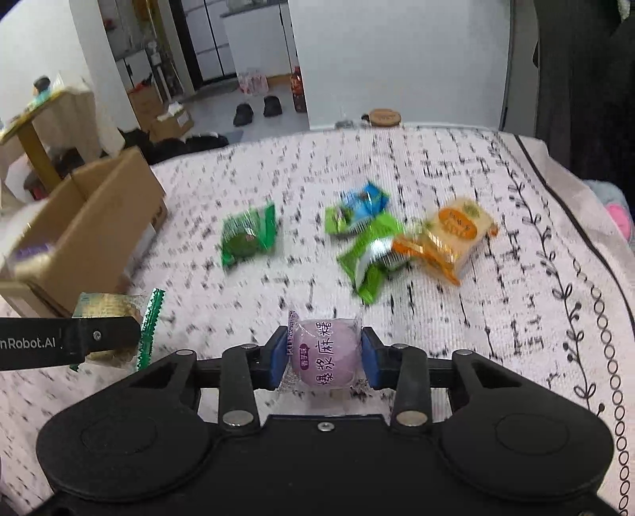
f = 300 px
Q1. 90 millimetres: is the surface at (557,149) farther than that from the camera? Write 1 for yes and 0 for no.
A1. 1

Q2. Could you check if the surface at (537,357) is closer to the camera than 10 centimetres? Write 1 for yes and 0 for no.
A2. 0

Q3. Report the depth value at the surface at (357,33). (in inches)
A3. Approximately 37.1 inches

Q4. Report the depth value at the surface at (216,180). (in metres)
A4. Approximately 0.367 metres

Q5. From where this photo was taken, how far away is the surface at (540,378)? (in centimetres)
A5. Approximately 14.6 centimetres

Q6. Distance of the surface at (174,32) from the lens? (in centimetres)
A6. Approximately 206.1 centimetres

